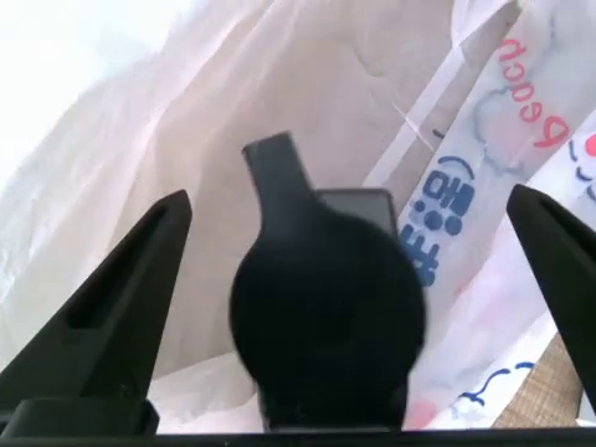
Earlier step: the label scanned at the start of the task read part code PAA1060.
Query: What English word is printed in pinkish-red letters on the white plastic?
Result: Peach
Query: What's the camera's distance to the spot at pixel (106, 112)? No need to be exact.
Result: 23 centimeters
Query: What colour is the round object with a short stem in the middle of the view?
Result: Black
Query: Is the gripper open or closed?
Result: Open
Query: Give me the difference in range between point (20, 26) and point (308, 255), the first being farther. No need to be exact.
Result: 17 centimeters
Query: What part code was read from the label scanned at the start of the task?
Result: The part code read from the label was PAA1060.
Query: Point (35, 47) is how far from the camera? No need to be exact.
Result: 24 centimeters
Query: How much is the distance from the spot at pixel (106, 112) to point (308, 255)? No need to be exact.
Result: 20 centimeters
